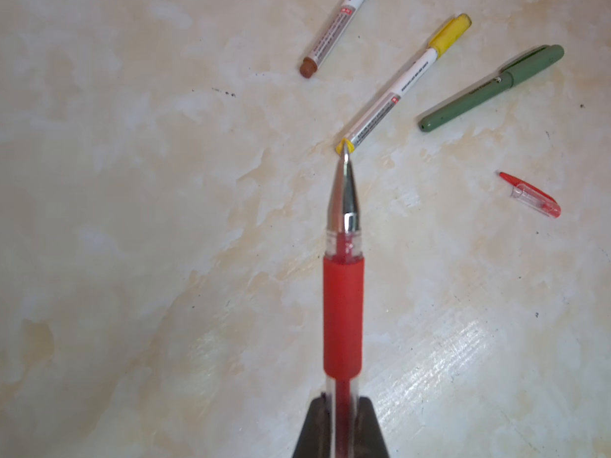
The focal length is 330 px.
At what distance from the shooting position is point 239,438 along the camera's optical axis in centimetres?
18.5

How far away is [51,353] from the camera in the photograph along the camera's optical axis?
182 millimetres

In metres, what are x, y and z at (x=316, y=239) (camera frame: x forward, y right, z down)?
(0.206, 0.008, 0.006)

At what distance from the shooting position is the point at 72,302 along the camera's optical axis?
0.612ft

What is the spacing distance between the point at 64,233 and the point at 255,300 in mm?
105

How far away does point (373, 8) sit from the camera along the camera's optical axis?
0.237 metres

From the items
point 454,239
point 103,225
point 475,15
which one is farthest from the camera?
point 475,15

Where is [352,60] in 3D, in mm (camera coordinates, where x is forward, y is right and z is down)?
(228, 34, -110)

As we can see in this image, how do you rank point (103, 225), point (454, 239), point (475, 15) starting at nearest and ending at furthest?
point (103, 225) → point (454, 239) → point (475, 15)

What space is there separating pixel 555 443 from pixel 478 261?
12.1 centimetres

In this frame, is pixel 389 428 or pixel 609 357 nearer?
pixel 389 428

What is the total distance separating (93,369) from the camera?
0.601 feet

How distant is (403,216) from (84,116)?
0.197 meters

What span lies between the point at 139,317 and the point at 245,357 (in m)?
0.059

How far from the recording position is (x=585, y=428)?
20.8cm

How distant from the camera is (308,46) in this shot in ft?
0.741

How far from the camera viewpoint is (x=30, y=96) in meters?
0.200

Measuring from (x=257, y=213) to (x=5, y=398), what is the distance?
14.6 cm

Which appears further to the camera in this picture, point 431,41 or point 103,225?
point 431,41

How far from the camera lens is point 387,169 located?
8.62 inches

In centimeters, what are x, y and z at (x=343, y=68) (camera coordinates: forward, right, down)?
(22.7, 2.7, -10.4)

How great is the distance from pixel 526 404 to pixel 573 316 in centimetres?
6.9

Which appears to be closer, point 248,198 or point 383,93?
point 248,198
